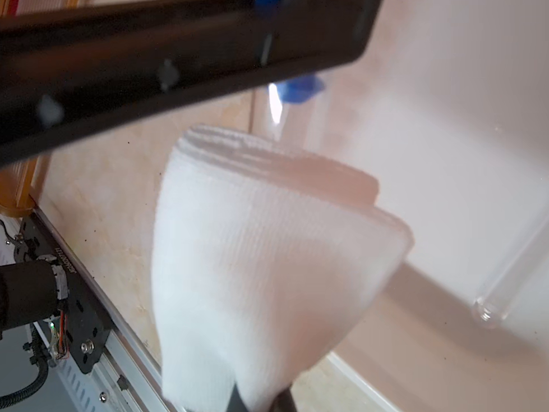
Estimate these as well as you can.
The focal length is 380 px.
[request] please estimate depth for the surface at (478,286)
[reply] 203 mm
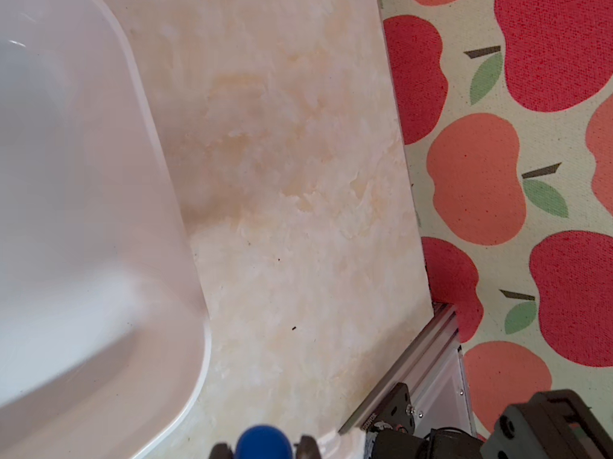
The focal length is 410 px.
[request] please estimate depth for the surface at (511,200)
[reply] 640 mm
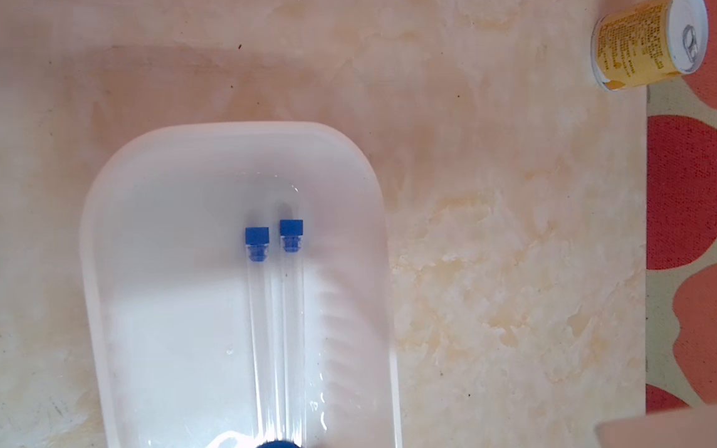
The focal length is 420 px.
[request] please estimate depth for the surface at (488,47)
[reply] 414 mm
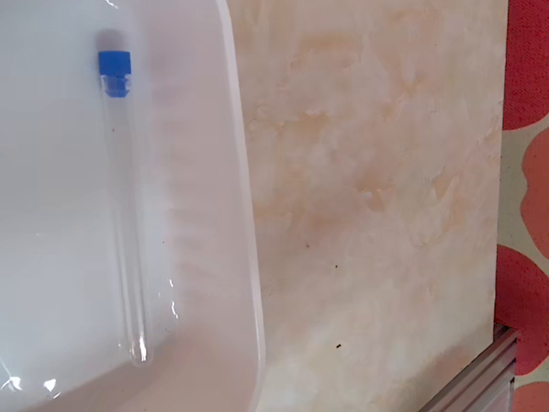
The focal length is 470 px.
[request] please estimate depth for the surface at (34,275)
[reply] 219 mm
